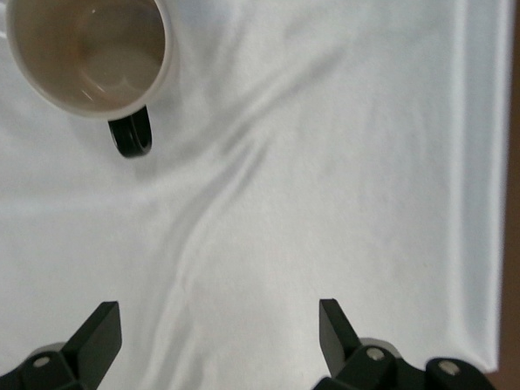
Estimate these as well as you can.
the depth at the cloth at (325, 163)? 30.9 centimeters
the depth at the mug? 25.9 centimeters
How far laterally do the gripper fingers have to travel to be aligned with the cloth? 8.7 centimeters right
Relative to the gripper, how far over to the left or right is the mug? 10.7 centimeters left
